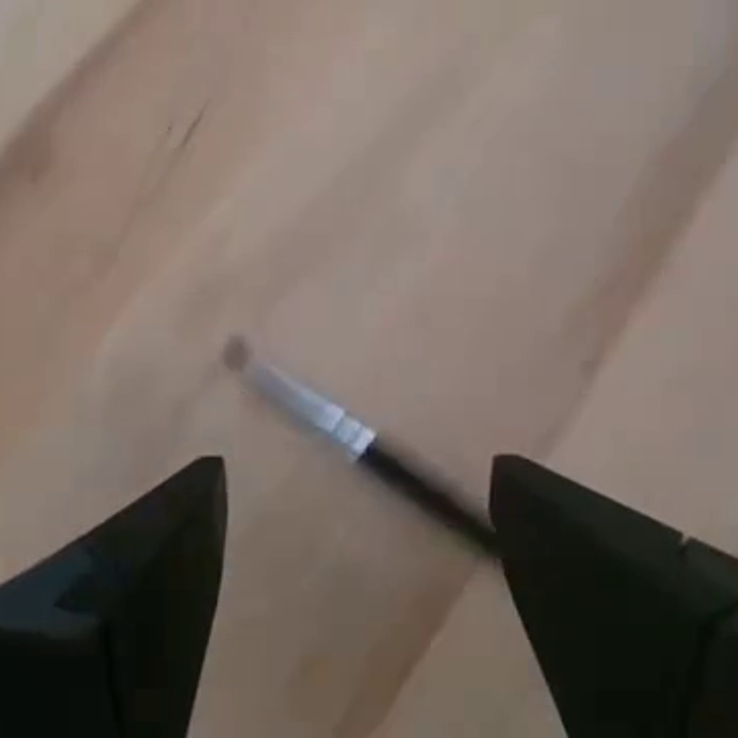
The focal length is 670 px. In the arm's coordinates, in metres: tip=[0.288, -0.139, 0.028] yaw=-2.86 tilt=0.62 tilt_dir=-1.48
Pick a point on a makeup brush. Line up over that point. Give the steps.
Makeup brush: pixel (283, 390)
Going straight down, the gripper lands at: (327, 506)
Gap right in the picture ~ -0.010 m
Gap up in the picture ~ 0.026 m
Picture right, in the arm's axes = (cos(yaw), sin(yaw)) = (cos(-2.86), sin(-2.86)) = (-0.961, -0.278)
Picture up, in the arm's axes = (-sin(yaw), cos(yaw)) = (0.278, -0.961)
Move = gap right * picture right + gap up * picture up = -0.010 * (-0.961, -0.278) + 0.026 * (0.278, -0.961) = (0.017, -0.022) m
New position = tip + move = (0.288, -0.139) + (0.017, -0.022) = (0.305, -0.161) m
Length of the move = sqrt(0.017**2 + (-0.022)**2) = 0.028 m
Lined up before the move (within 0.02 m)? 0.028 >= 0.02, so no
